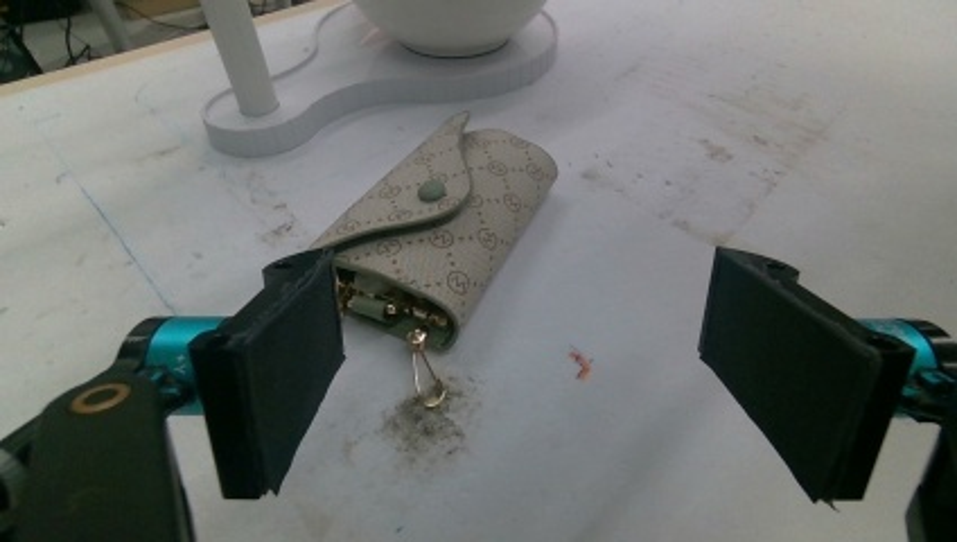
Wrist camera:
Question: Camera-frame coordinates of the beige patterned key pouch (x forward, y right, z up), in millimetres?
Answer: (173, -20, 12)

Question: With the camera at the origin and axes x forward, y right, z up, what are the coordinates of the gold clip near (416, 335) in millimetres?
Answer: (169, -21, -22)

